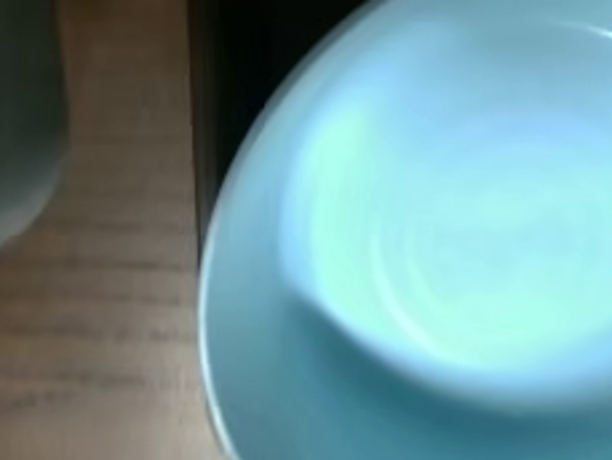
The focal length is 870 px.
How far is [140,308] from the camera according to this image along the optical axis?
183 millimetres

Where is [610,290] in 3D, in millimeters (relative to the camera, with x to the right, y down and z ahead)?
(62, 12, 180)

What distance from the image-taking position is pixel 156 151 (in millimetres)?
172

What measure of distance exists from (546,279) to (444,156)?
0.112ft

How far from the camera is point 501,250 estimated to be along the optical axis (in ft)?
0.582

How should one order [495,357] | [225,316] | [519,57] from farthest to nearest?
[495,357] > [519,57] > [225,316]

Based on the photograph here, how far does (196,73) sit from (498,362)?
86 millimetres

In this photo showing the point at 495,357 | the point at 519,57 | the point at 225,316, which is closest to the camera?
the point at 225,316

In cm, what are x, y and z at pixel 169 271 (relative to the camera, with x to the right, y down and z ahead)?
(-2.9, 0.9, 18.0)

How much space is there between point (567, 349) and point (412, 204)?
0.046 metres

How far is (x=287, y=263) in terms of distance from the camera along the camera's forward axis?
172mm

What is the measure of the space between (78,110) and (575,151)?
0.098 meters

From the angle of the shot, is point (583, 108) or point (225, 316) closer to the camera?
point (225, 316)

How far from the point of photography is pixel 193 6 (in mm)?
163

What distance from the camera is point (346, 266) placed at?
0.580 ft

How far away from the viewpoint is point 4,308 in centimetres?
18.2

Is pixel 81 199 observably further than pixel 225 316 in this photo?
Yes

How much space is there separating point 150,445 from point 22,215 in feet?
0.204

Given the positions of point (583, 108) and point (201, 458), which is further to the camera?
point (201, 458)

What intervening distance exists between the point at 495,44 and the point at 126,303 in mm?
91

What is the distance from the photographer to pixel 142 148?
0.565 ft

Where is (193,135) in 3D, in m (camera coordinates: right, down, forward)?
(-0.022, -0.019, 0.171)

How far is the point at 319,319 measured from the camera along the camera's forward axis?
0.178m
